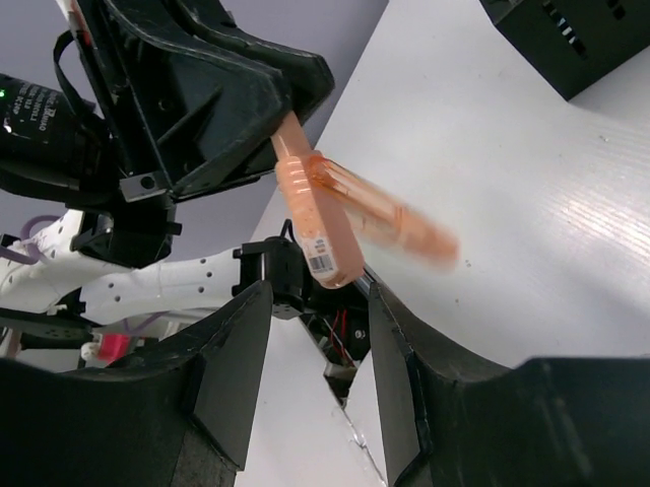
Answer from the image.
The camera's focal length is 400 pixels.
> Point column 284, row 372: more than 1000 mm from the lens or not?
no
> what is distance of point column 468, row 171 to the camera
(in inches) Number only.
17.1
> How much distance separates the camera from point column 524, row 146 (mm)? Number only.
389
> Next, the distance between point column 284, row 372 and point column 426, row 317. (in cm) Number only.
27.8
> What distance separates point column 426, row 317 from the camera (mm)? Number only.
433
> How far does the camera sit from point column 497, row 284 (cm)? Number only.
37.8
